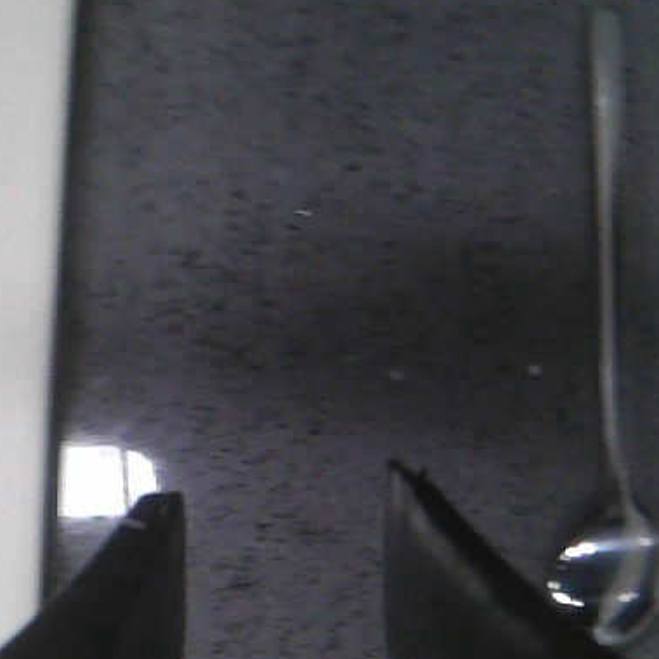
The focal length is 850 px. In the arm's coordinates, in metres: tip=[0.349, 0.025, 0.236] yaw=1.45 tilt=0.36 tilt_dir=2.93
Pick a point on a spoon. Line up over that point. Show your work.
Spoon: pixel (613, 580)
Where the gripper would land: (276, 433)
Offset right in the image ≈ 0.096 m
Offset up in the image ≈ -0.045 m
Image right, in the arm's axes = (cos(yaw), sin(yaw)) = (cos(1.45), sin(1.45)) = (0.121, 0.993)
Image up, in the arm's axes = (-sin(yaw), cos(yaw)) = (-0.993, 0.121)
Move = offset right × image right + offset up × image up = 0.096 × (0.121, 0.993) + (-0.045) × (-0.993, 0.121) = (0.056, 0.090) m
Goal = tip + move = (0.349, 0.025) + (0.056, 0.090) = (0.405, 0.115) m
Distance to move = √(0.056² + 0.090²) = 0.106 m
Lined up already (within 0.02 m)? 0.106 ≥ 0.02, so no
